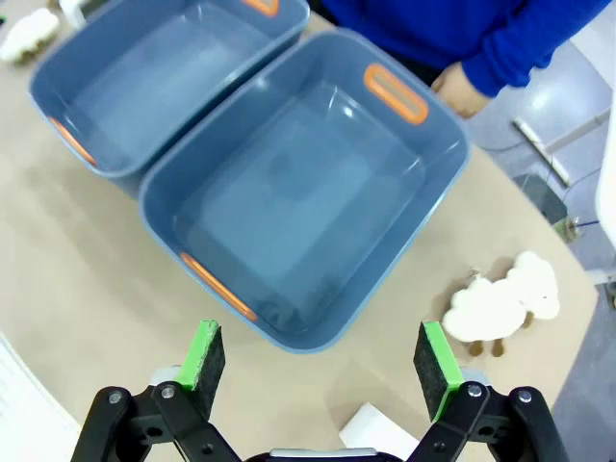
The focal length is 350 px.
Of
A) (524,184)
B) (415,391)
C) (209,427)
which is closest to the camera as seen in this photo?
(209,427)

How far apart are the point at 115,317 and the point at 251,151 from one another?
23.4 centimetres

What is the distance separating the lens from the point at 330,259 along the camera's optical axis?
0.368 metres

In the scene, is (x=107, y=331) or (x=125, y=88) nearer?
(x=107, y=331)

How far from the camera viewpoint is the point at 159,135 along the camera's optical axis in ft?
1.190

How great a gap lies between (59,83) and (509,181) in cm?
59.3

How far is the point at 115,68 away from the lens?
0.366 metres

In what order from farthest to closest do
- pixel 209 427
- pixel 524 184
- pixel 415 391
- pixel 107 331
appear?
pixel 524 184 > pixel 415 391 > pixel 107 331 > pixel 209 427

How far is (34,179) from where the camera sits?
33.4 cm

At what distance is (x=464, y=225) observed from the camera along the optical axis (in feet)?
1.333

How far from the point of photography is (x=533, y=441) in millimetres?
66

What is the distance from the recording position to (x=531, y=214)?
0.431m

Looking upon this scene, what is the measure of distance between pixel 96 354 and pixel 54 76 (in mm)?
313

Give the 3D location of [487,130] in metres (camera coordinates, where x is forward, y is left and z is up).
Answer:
(1.451, -0.840, 0.504)

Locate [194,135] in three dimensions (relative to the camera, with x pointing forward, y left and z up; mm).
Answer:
(275, 95, 86)

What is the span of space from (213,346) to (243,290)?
235 mm

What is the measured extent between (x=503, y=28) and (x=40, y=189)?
643 mm

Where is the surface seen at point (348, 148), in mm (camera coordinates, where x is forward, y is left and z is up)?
(395, -46, 103)

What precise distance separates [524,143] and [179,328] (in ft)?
5.710

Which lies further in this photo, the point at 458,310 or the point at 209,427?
the point at 458,310

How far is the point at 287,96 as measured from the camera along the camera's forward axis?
0.378 metres

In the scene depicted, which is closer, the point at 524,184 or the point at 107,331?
the point at 107,331

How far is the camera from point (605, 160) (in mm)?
509
